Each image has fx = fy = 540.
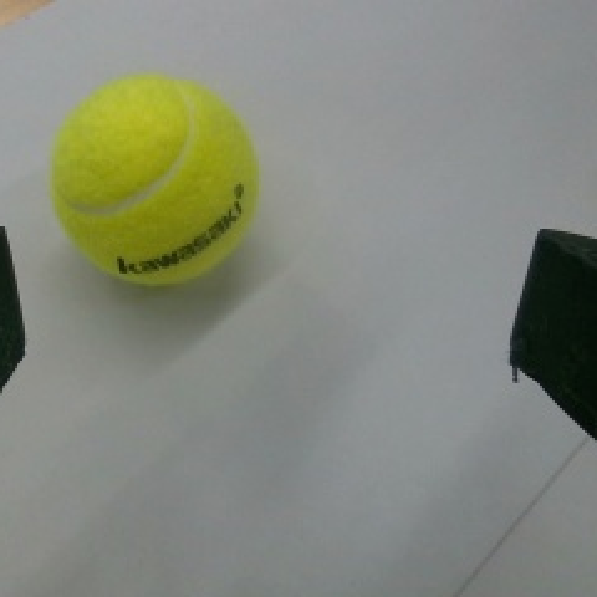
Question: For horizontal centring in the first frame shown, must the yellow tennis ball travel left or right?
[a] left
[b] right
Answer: [b] right

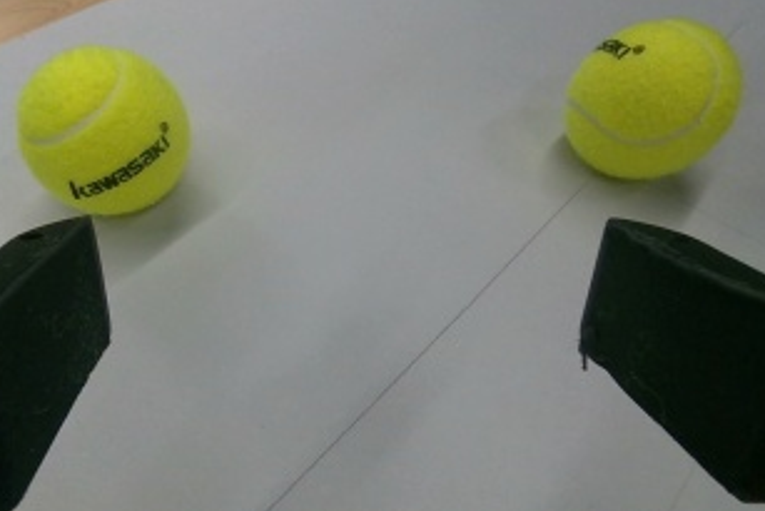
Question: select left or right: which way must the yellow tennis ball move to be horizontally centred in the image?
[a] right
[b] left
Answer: [a] right

